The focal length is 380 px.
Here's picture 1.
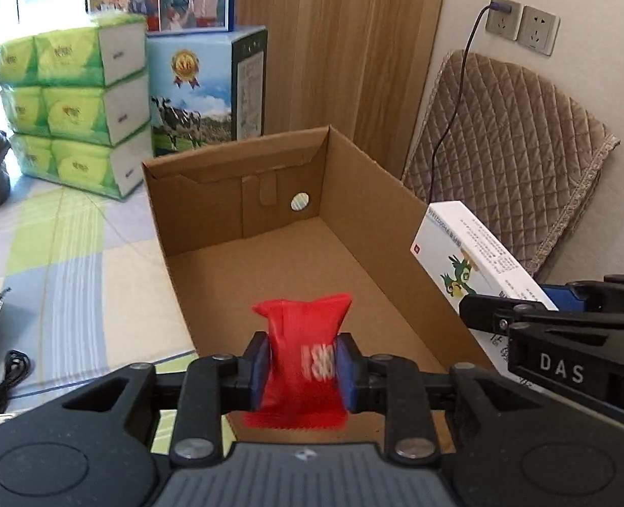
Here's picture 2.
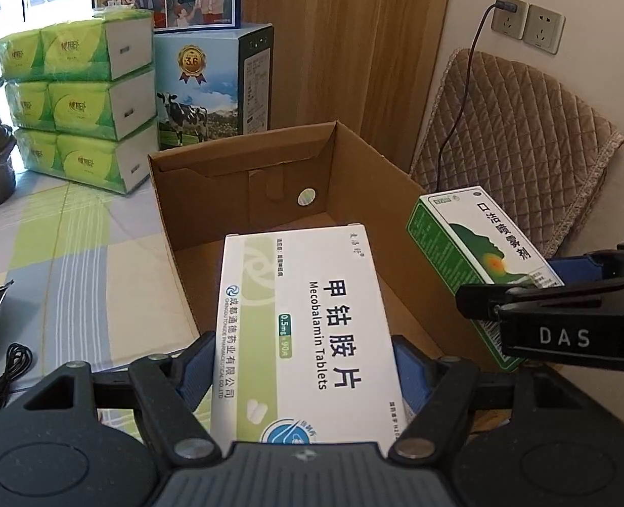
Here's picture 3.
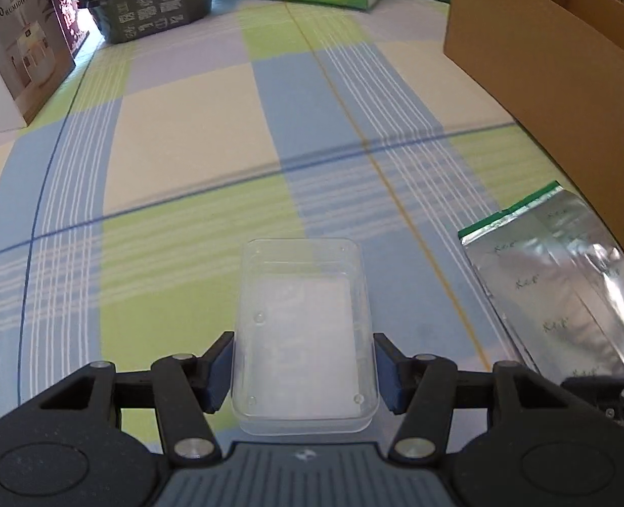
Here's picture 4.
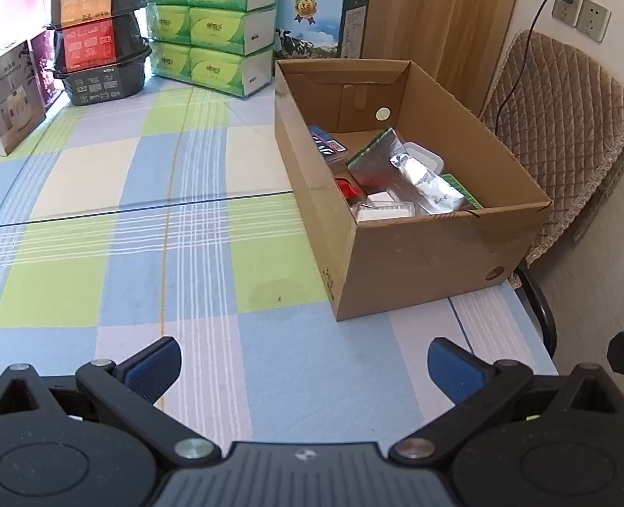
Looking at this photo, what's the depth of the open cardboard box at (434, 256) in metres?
0.319
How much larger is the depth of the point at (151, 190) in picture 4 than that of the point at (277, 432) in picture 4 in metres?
0.183
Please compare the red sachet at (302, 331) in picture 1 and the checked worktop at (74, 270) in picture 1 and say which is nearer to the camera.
red sachet
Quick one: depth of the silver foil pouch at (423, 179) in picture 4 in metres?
0.403
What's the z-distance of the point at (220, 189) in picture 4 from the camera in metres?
0.482
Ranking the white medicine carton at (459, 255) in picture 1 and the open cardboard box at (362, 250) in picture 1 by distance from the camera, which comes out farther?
open cardboard box
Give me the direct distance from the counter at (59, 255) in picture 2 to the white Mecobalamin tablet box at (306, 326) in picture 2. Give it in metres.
0.397
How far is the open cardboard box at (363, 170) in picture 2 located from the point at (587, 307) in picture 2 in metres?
0.307
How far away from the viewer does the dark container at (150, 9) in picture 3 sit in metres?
0.395
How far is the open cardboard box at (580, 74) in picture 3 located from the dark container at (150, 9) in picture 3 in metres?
0.500
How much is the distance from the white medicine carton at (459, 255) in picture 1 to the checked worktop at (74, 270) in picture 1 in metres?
0.411
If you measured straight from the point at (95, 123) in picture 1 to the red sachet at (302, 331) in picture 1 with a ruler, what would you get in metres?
0.424
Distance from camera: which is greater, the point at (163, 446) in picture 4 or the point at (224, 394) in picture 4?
point at (224, 394) in picture 4
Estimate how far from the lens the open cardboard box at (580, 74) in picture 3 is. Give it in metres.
0.212
